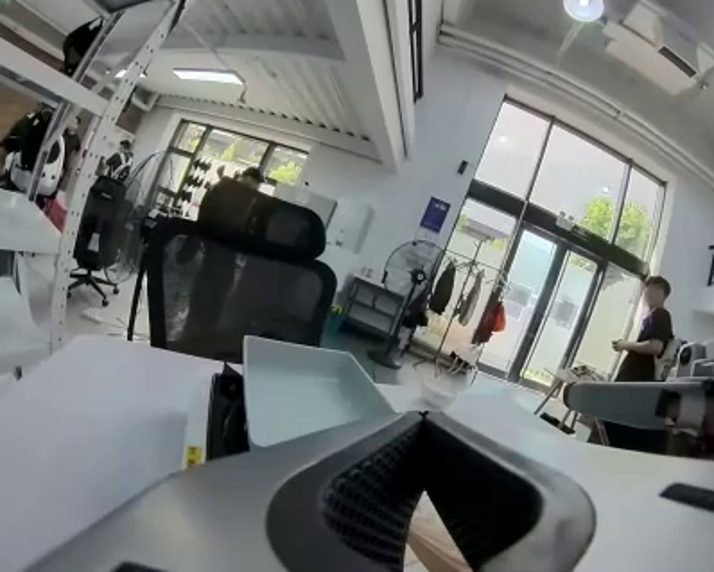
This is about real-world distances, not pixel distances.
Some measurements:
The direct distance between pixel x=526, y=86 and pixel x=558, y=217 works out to 2.21 meters.
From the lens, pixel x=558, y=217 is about 3.24 meters away.
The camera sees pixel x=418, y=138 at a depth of 3.52 meters.
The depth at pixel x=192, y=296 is 0.64 meters.
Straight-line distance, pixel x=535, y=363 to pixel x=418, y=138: 3.82 meters.
